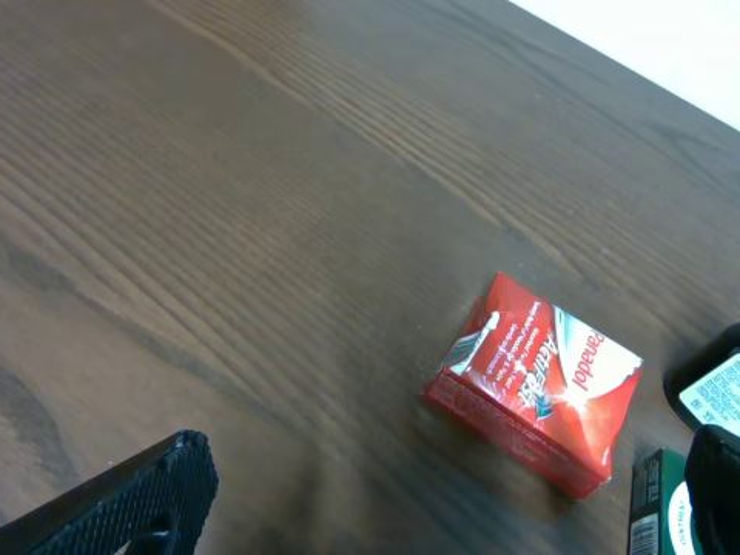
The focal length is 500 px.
Sweeping sideways from the photo's centre, which direction gets you to the edge without ever passing the green box located at (x=662, y=531), left or right?
=> left
Dragging the red box located at (x=535, y=380) to the left in the image: toward the centre or away from the centre?
=> toward the centre
Would cropping away the left half of this picture keep the part of the green box located at (x=662, y=531) in view?
=> yes
